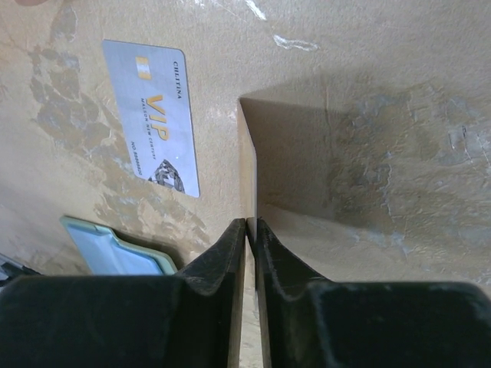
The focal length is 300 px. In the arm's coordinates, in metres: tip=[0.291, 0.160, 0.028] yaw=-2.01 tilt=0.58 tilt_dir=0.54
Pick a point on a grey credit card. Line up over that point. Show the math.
Grey credit card: at (149, 78)
Where the gripper would land: (265, 205)
Gap right in the image ≈ -0.067 m
Gap up in the image ≈ 0.060 m
Image right, in the arm's axes = (cos(yaw), sin(yaw)) = (cos(-2.01), sin(-2.01)) = (-0.425, -0.905)
Image up, in the arm's axes = (-sin(yaw), cos(yaw)) = (0.905, -0.425)
Move = gap right × image right + gap up × image up = -0.067 × (-0.425, -0.905) + 0.060 × (0.905, -0.425) = (0.083, 0.035) m
New position = tip + move = (0.291, 0.160) + (0.083, 0.035) = (0.374, 0.195) m
Distance to move = √(0.083² + 0.035²) = 0.090 m
Lined up before the move (within 0.02 m)? 0.090 ≥ 0.02, so no
